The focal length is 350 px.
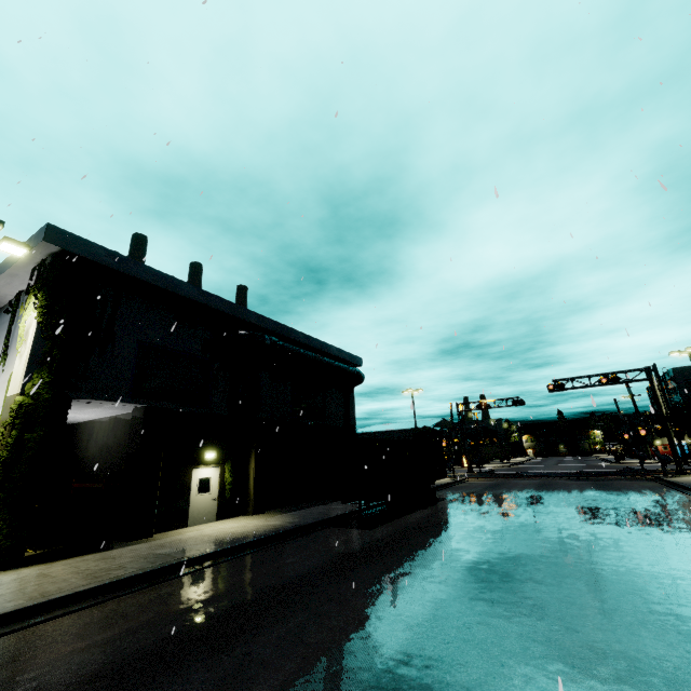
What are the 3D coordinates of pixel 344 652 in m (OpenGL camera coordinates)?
(-0.01, -4.68, -5.27)

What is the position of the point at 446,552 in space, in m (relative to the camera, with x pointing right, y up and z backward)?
(3.03, -6.20, -10.36)

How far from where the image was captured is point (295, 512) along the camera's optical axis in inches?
705

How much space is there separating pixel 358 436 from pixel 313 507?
62.0 m

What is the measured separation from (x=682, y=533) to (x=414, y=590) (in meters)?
10.1

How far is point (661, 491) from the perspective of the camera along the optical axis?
2102cm

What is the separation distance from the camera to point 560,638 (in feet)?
17.6

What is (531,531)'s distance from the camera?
1242 centimetres

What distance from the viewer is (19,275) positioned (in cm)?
1357

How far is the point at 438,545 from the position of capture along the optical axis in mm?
11125

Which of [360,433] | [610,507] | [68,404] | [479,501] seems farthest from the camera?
[360,433]

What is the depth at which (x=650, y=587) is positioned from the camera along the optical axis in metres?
7.10

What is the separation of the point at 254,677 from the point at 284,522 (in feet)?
36.1

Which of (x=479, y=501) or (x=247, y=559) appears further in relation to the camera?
(x=479, y=501)

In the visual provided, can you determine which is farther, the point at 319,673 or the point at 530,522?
the point at 530,522

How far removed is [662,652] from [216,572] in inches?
370

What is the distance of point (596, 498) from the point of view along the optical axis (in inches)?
774

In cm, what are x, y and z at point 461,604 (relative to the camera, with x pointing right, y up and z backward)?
(227, -506, -677)

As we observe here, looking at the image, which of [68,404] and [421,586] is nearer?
[421,586]

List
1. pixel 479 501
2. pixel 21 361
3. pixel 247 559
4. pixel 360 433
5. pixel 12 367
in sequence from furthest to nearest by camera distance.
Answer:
1. pixel 360 433
2. pixel 479 501
3. pixel 12 367
4. pixel 21 361
5. pixel 247 559

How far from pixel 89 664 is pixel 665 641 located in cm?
870

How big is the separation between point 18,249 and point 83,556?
33.5 feet

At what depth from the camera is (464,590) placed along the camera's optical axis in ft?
24.4
